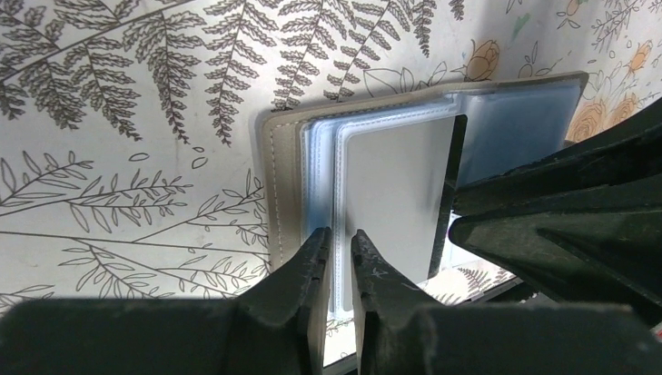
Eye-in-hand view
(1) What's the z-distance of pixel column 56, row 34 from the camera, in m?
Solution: About 0.090 m.
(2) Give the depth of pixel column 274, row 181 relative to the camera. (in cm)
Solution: About 13.6 cm.
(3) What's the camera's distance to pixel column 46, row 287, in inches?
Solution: About 4.5 in.
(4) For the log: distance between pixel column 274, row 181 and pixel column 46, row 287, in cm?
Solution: About 7.3 cm.
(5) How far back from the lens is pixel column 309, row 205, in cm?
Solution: About 14.2 cm.
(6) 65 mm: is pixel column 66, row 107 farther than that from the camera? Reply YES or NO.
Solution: YES.
